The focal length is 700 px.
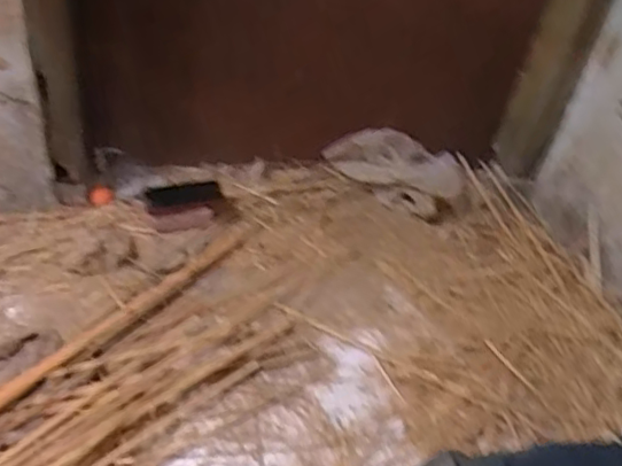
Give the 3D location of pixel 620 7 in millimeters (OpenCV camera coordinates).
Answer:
(505, -368, 1134)

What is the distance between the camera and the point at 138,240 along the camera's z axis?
1.195 metres

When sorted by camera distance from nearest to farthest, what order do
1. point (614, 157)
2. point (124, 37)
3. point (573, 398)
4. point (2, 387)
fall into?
point (2, 387) < point (573, 398) < point (614, 157) < point (124, 37)

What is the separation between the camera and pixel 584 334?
108.5cm

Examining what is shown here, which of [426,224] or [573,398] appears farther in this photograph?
[426,224]

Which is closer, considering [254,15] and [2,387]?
[2,387]

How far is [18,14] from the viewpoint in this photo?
3.293ft

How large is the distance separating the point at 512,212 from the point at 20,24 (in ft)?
3.132

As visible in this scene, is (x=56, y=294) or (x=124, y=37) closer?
(x=56, y=294)

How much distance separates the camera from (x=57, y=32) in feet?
4.135

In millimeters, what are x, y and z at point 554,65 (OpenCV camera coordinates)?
(455, -312, 1298)

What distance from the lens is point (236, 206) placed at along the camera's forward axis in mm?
1260

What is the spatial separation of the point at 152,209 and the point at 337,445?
0.522 metres

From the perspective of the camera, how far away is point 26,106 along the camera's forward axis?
1059mm

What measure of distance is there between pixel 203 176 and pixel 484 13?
60.2 centimetres

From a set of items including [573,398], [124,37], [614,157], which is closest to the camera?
[573,398]

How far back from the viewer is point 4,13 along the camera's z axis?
38.88 inches

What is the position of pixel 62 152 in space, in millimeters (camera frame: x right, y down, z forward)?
(-502, -163, 1404)

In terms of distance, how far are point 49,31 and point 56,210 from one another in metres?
0.324

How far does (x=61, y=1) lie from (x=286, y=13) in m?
0.405

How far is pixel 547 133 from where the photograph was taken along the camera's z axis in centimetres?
136.1

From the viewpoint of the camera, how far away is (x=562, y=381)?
1.054 m

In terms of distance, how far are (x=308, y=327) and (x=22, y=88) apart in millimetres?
567
